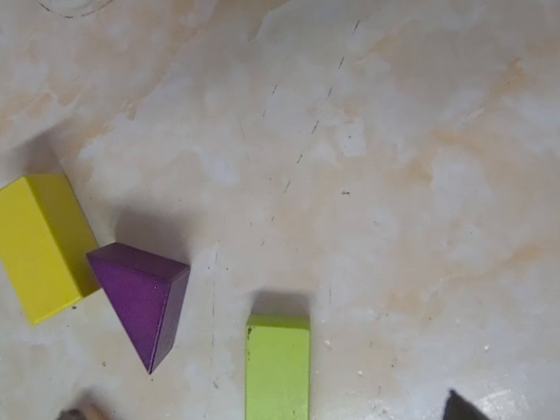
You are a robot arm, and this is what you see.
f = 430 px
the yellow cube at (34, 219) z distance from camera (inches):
7.7
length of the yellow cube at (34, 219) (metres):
0.059
